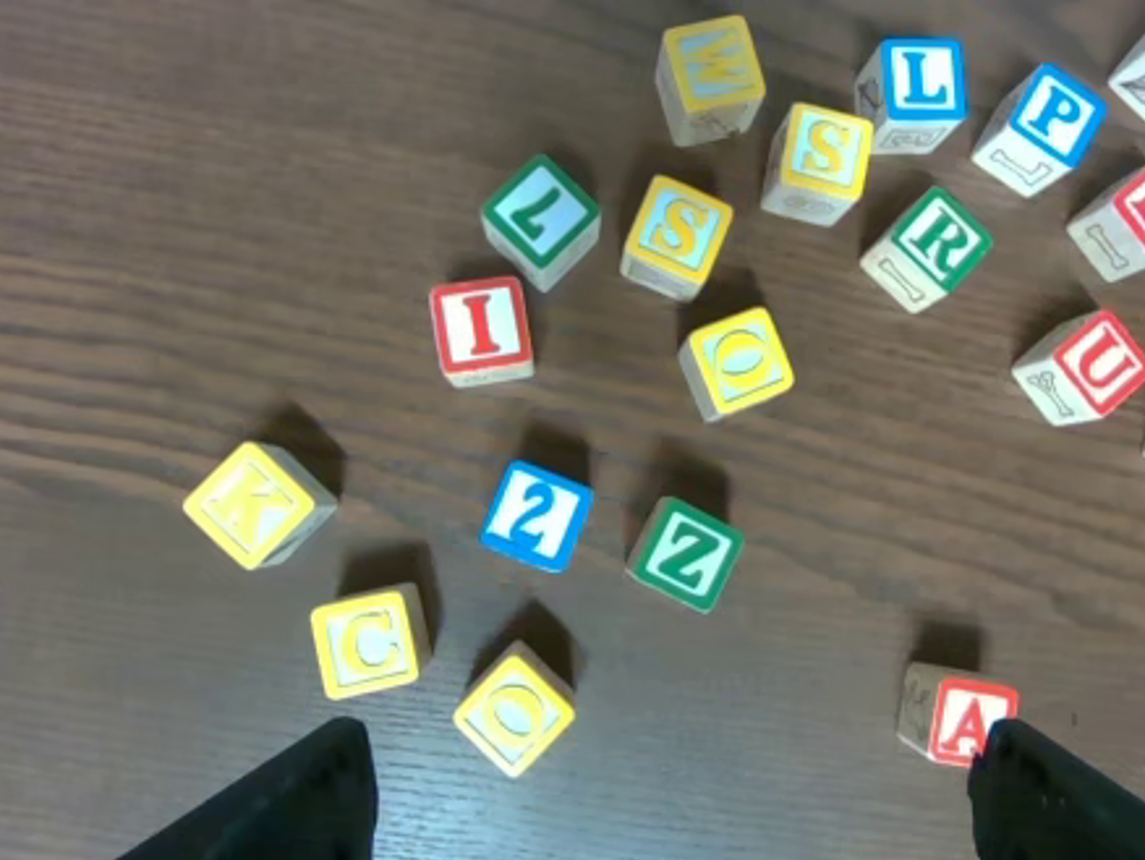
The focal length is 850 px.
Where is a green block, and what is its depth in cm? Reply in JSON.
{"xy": [688, 550], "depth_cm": 28.5}
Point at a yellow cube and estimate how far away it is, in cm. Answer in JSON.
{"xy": [513, 717], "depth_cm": 27.6}
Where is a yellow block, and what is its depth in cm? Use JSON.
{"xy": [680, 223], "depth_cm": 28.8}
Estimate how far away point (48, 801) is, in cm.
28.5
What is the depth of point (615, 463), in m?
0.31
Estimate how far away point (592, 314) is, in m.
0.32
